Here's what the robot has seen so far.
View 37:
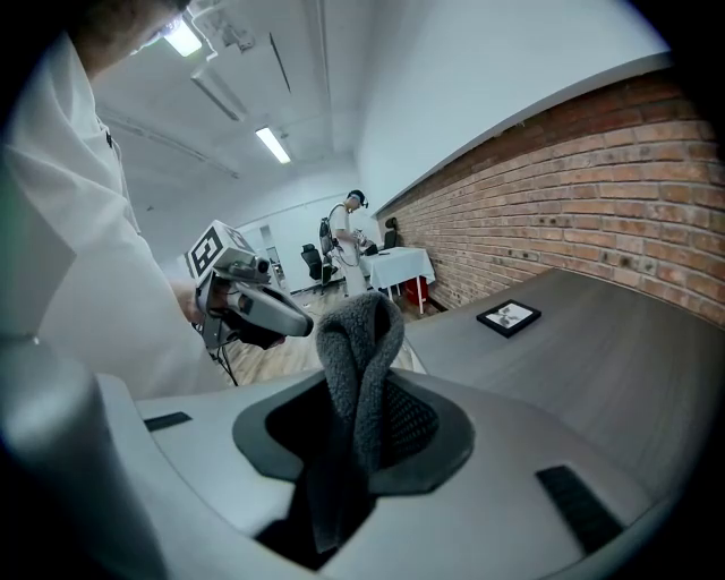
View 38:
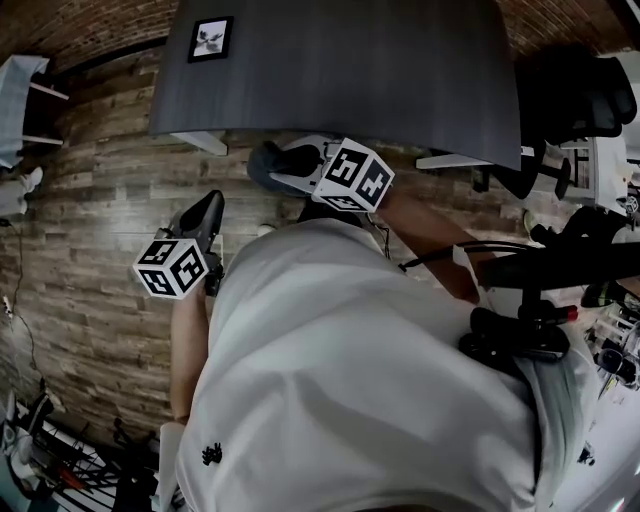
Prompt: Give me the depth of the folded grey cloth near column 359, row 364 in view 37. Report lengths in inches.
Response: 3.5

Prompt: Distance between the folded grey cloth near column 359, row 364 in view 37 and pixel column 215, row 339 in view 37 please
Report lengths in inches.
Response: 8.4

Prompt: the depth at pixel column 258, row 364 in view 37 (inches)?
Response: 69.0

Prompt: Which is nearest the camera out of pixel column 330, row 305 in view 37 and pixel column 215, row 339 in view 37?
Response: pixel column 215, row 339 in view 37

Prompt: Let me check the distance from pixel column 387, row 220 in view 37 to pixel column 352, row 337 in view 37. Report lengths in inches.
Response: 126.9

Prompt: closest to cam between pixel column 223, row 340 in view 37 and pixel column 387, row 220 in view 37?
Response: pixel column 223, row 340 in view 37

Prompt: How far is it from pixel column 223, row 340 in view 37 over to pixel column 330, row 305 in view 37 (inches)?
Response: 123.8

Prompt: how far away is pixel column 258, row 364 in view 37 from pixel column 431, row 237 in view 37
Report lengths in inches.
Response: 97.6

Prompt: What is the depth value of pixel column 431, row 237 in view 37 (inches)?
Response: 70.8

